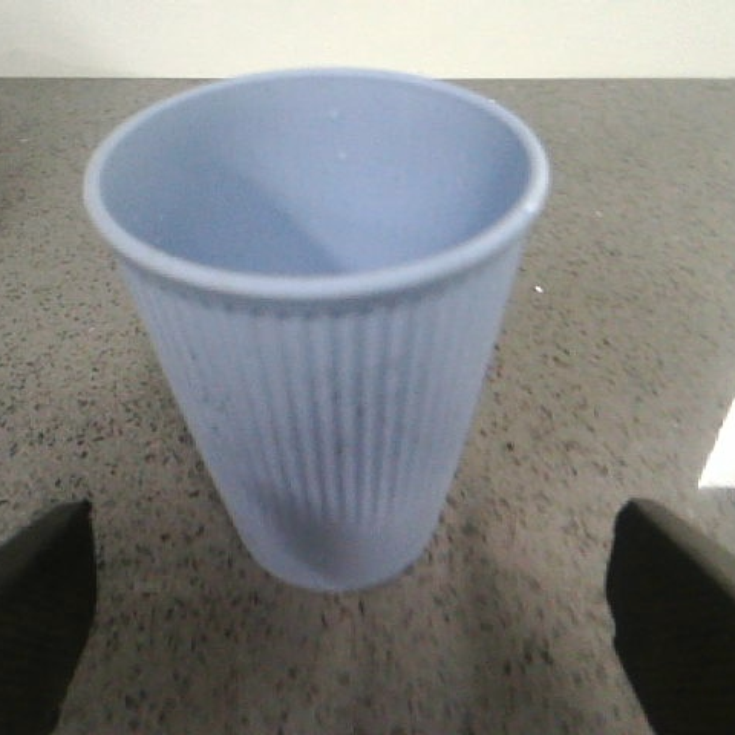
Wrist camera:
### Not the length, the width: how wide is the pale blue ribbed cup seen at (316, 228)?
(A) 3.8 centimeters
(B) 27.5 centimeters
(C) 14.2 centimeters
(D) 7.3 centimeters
(D)

